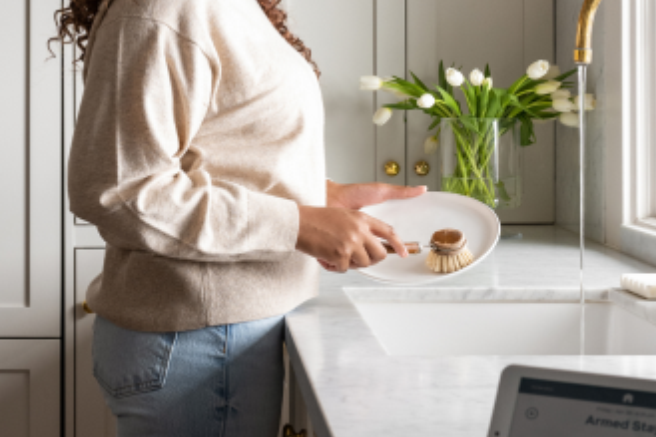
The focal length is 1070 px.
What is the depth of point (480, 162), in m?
2.229
